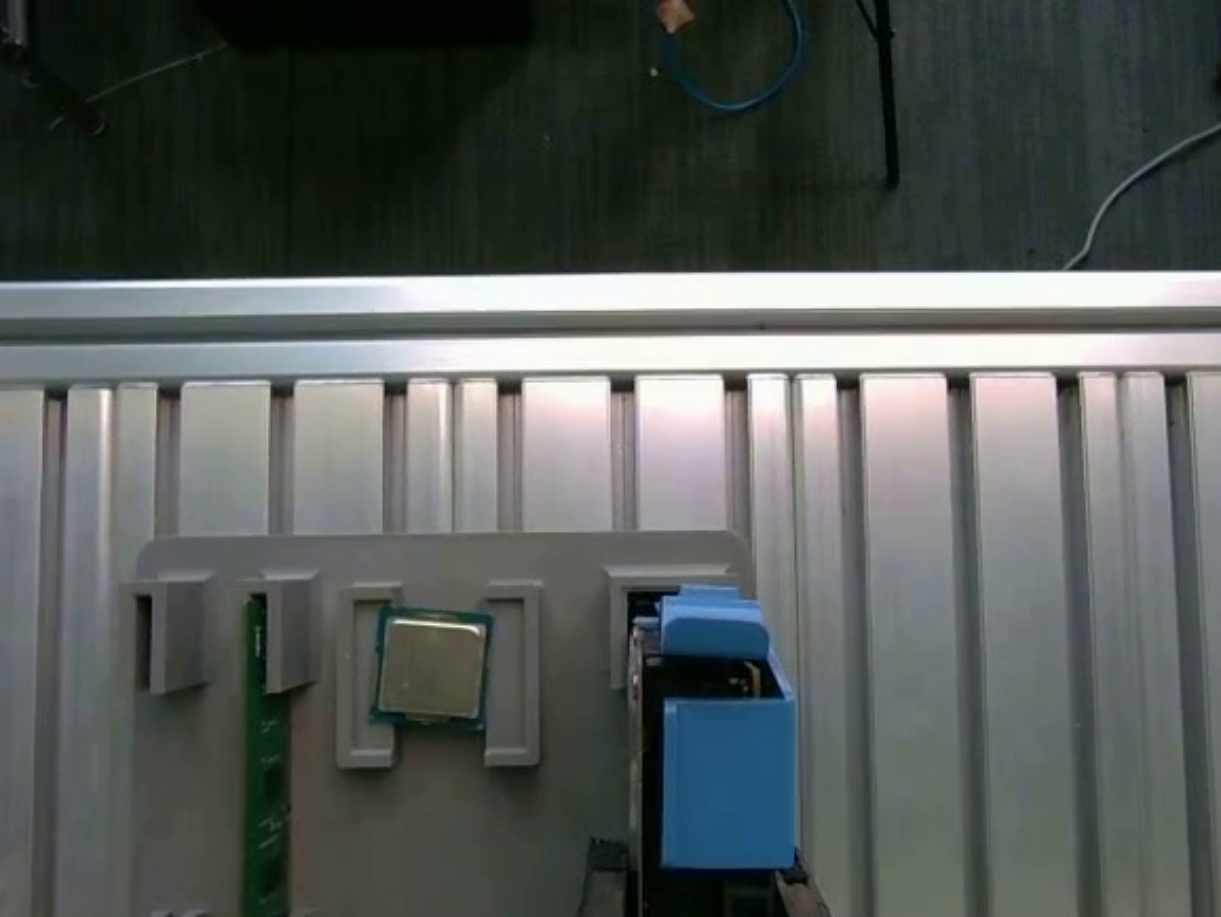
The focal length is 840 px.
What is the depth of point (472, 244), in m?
1.134
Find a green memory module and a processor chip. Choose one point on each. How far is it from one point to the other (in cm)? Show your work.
Green memory module: pixel (269, 782), depth ≈ 26.0 cm
Processor chip: pixel (431, 670), depth ≈ 26.5 cm
Offset across the image ≈ 6.1 cm
Depth offset = 26.5 − 26.0 = 0.5 cm
Total distance = √(offset across the image² + depth offset²) = √(6.1² + 0.5²) = 6.1 cm
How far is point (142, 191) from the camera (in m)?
1.130
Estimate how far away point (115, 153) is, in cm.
113.3
